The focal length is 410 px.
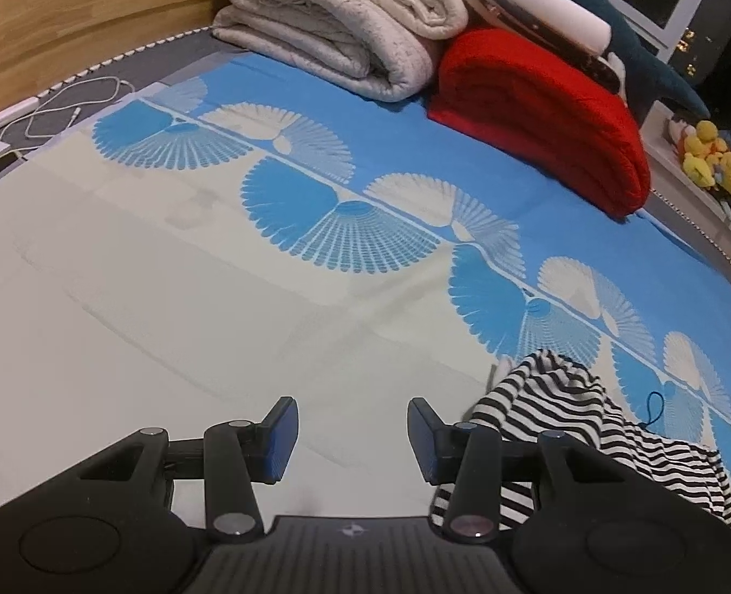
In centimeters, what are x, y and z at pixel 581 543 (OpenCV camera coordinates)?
(3.5, 4.0, 4.9)

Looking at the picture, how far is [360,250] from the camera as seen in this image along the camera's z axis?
488mm

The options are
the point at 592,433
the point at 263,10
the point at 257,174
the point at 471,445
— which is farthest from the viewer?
the point at 263,10

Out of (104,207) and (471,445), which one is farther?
(104,207)

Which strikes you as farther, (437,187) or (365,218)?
(437,187)

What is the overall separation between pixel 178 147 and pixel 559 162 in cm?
77.6

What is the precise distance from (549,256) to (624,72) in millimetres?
622

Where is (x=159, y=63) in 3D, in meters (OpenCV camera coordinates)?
(-0.431, -0.500, 0.666)

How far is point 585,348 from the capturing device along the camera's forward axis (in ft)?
1.682

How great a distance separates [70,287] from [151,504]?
38.2 centimetres

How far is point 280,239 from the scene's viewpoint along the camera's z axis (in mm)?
459

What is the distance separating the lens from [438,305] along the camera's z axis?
1.539 feet

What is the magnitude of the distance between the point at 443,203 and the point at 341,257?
23.0 centimetres

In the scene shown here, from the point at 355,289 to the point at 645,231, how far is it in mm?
902

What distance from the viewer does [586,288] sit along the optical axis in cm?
60.9

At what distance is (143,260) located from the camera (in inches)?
14.98

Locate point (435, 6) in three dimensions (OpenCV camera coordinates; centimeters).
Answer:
(15.3, -62.4, 69.0)

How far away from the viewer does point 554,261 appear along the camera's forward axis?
62.4 cm

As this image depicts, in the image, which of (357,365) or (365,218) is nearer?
(357,365)

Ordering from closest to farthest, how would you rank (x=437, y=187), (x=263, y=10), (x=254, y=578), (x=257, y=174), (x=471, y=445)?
(x=254, y=578), (x=471, y=445), (x=257, y=174), (x=437, y=187), (x=263, y=10)

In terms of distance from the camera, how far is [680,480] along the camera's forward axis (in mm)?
346

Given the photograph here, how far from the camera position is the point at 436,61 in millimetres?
781

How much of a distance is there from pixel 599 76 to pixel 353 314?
83.3 cm
